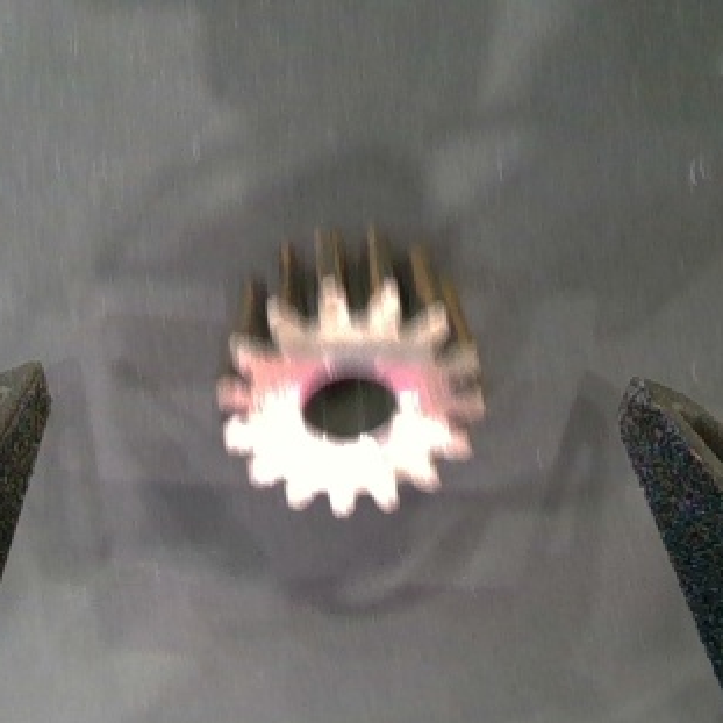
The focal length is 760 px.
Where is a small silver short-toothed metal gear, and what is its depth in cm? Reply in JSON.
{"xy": [347, 394], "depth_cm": 12.8}
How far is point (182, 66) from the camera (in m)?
0.114
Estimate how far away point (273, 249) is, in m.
0.131
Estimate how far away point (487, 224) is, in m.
0.128
